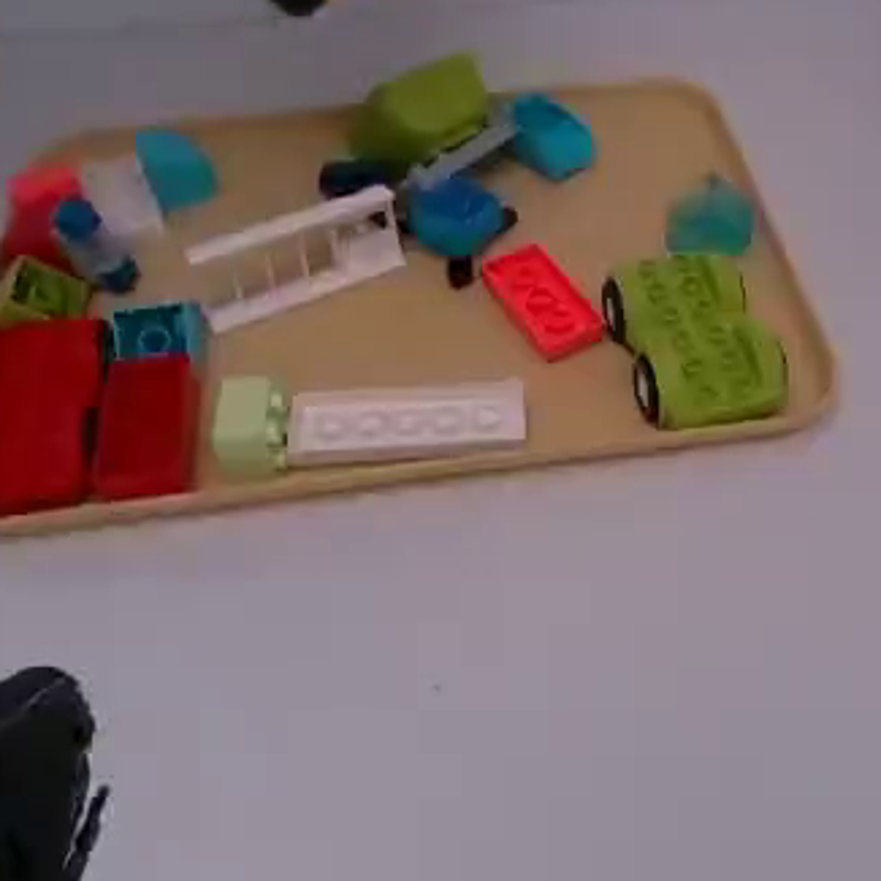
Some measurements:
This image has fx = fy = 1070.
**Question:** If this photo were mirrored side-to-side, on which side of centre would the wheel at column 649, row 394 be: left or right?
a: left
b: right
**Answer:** a

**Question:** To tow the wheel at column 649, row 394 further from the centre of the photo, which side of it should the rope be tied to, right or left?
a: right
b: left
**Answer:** a

